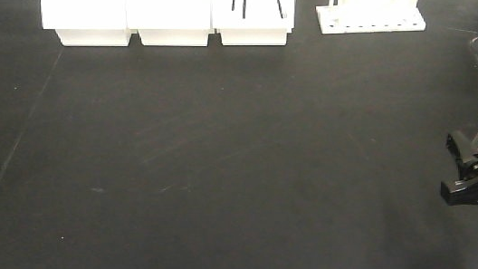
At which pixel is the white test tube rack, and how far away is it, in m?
(390, 11), 0.943 m
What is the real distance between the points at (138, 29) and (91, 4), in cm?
22.8
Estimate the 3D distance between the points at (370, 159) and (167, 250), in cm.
33.6
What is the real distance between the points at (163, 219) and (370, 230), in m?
0.290
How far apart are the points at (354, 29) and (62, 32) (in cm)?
58.8
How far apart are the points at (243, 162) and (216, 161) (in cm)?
4.3
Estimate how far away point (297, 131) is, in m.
0.742
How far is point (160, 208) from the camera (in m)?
0.639
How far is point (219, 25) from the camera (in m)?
0.855
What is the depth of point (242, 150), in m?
0.719
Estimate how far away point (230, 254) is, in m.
0.594
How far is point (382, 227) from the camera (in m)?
0.619
